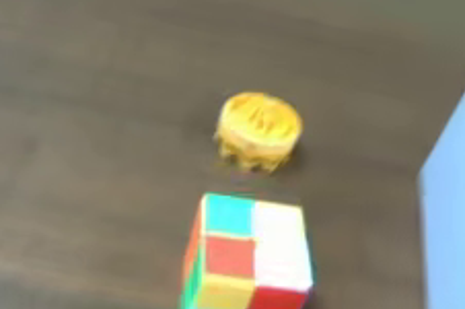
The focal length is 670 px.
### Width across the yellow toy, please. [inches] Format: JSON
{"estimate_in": 2}

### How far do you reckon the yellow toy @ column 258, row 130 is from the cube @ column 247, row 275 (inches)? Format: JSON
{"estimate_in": 5}

